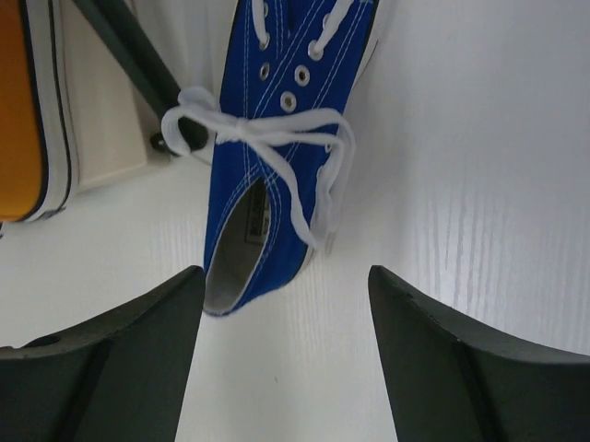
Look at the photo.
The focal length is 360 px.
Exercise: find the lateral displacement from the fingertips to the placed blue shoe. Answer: Measured left/right from the fingertips, the placed blue shoe sits 0.6 cm right.
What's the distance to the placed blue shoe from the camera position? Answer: The camera is separated from the placed blue shoe by 18.0 cm.
